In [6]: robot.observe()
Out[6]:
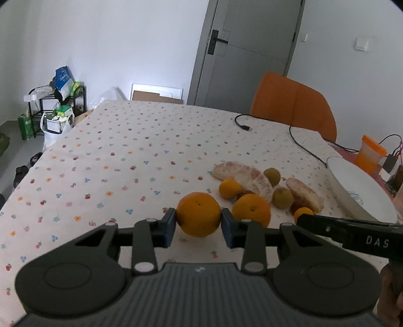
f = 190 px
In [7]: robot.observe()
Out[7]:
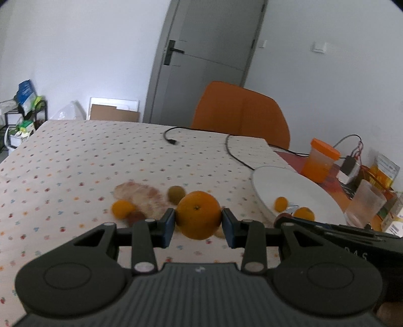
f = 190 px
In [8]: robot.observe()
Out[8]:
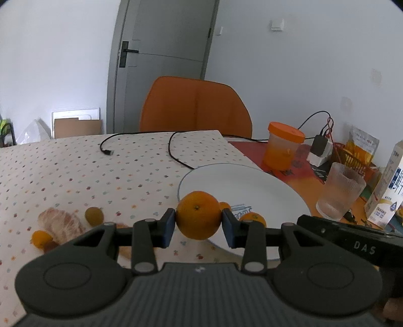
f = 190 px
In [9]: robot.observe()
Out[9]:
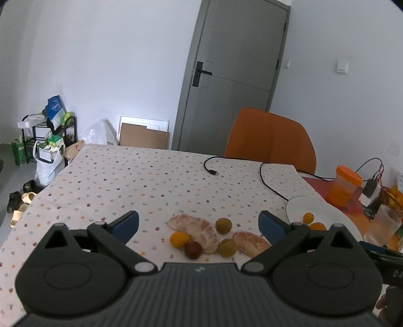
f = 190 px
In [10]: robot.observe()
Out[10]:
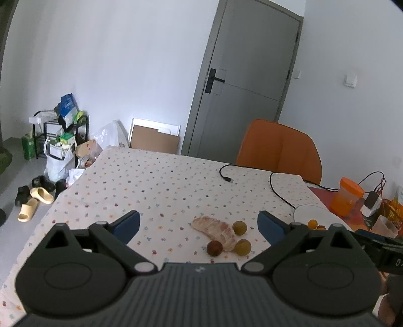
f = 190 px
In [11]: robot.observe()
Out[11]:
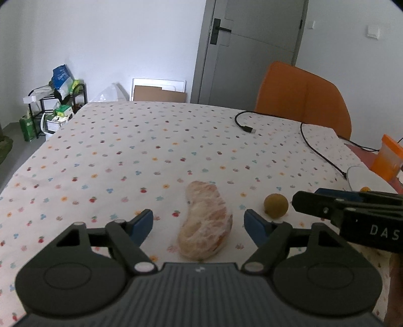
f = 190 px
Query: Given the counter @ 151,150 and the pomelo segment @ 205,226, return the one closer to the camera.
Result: pomelo segment
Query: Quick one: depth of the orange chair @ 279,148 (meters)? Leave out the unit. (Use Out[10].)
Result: 0.838
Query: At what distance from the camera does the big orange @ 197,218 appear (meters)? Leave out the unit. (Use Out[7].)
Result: 0.133
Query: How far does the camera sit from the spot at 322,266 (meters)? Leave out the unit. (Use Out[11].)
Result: 0.051
